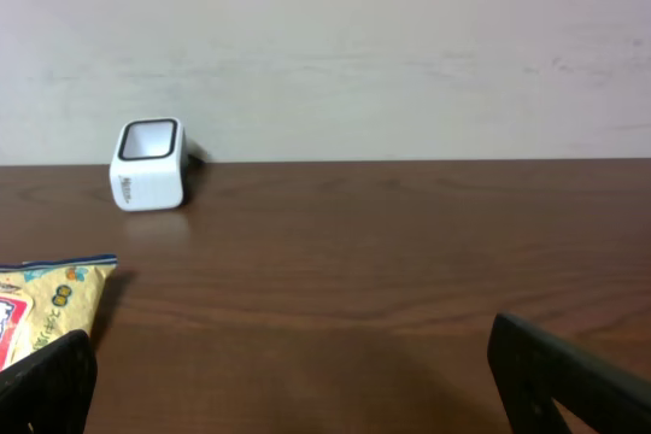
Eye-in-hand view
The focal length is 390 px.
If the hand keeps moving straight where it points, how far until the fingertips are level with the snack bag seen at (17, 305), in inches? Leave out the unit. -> 6.7
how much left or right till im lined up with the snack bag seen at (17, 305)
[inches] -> 8.0 left
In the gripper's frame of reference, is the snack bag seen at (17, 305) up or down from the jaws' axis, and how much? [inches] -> 4.6 down
